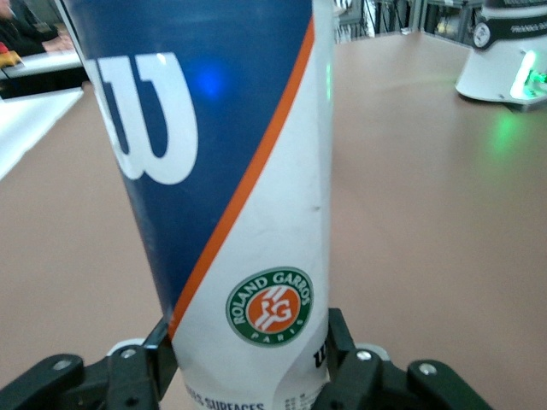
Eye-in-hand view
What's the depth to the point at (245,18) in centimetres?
6.7 centimeters.
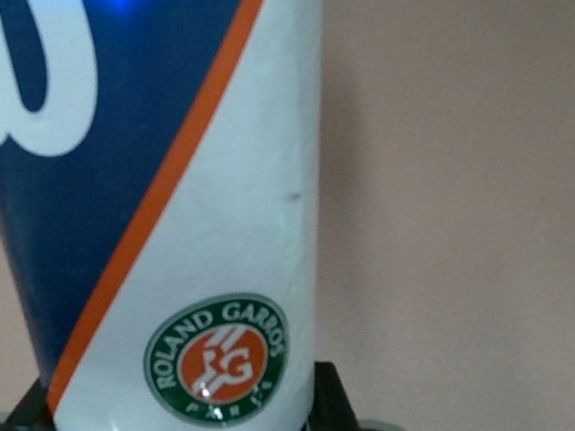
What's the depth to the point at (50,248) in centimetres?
8.8 centimeters.
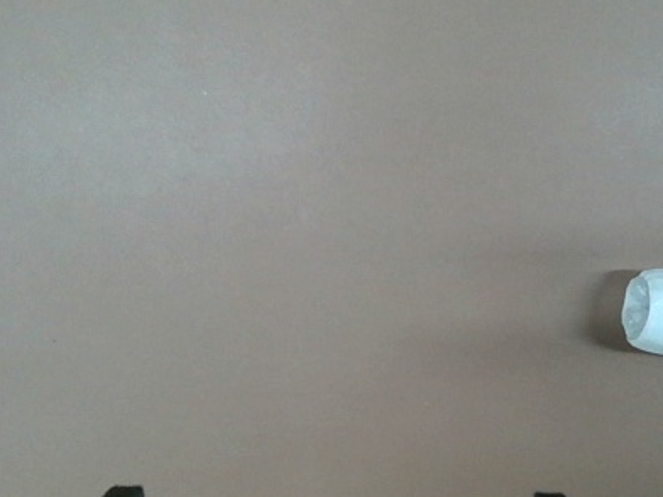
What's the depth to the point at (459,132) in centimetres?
59.1 centimeters.
